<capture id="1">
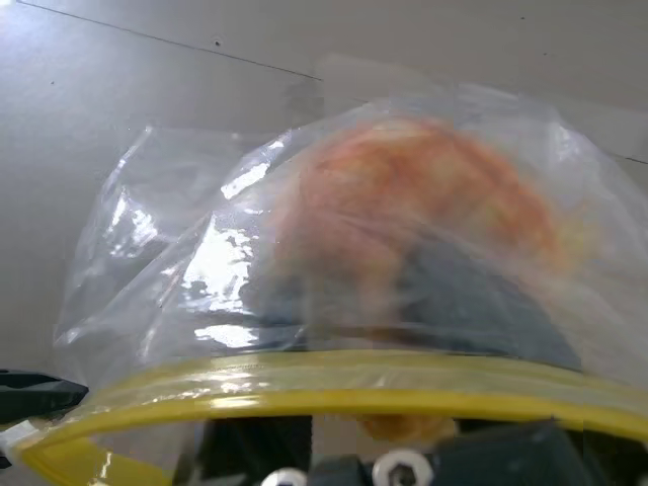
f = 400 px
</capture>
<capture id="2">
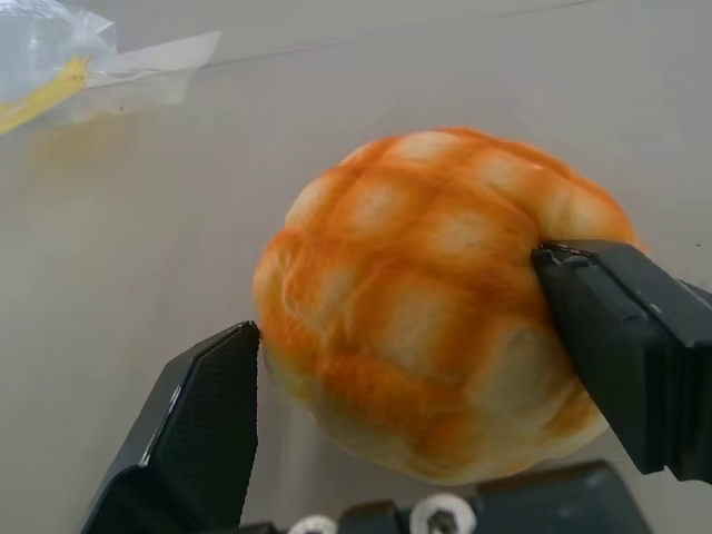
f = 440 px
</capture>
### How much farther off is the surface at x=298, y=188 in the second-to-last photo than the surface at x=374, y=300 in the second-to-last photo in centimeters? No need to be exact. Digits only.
3

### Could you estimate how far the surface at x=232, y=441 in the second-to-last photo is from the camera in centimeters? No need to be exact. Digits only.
7

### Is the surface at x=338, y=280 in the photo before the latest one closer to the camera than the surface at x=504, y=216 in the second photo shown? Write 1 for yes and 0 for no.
0

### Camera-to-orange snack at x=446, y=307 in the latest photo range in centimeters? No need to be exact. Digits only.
8

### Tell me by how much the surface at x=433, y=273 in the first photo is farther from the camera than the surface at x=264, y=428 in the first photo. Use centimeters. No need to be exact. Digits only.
8

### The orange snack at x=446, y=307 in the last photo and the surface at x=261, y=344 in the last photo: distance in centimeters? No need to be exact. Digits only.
5

